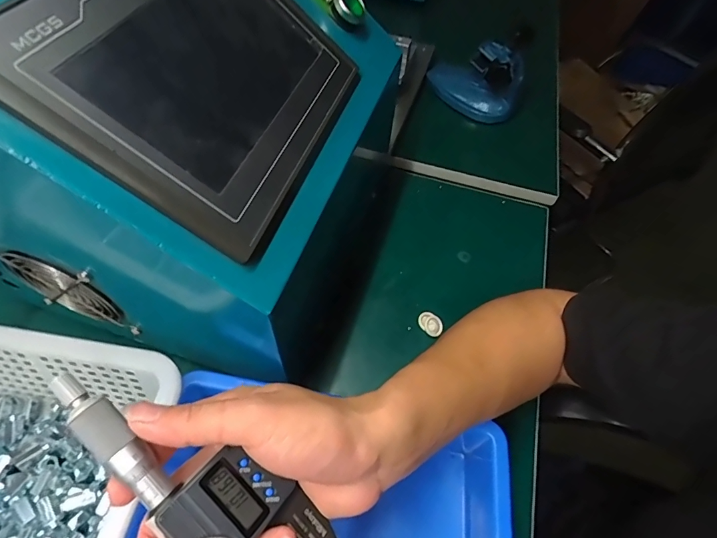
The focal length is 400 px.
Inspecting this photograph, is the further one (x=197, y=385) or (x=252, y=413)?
(x=197, y=385)

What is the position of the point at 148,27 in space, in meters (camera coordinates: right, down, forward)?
(-0.113, -0.130, 0.215)

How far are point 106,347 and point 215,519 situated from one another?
0.166 meters

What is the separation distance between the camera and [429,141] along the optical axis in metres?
0.712

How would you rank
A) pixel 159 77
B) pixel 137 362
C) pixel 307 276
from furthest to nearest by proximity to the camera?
pixel 307 276 > pixel 137 362 > pixel 159 77

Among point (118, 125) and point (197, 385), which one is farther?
point (197, 385)

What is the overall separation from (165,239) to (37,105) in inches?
2.97

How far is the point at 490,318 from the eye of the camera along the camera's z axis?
0.298m

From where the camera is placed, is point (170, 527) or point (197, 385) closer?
point (170, 527)

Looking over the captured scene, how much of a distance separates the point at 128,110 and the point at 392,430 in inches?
8.12

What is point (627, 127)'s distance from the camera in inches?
40.09

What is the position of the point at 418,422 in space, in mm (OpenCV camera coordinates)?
(32, 81, 212)

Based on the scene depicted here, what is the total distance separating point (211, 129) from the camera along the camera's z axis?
0.222 m

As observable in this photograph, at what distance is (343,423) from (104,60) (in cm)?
21.2

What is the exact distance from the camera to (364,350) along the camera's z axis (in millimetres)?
392

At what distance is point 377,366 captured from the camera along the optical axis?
1.243ft

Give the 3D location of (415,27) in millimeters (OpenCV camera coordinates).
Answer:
(112, -474, 783)

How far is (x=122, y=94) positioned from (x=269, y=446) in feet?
0.601

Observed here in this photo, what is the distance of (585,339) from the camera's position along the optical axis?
286mm

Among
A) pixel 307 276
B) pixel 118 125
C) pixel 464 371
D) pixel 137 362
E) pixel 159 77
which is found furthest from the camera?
pixel 307 276

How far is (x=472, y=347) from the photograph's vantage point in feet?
0.891

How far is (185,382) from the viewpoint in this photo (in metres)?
0.294

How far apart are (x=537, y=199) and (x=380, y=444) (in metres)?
0.436
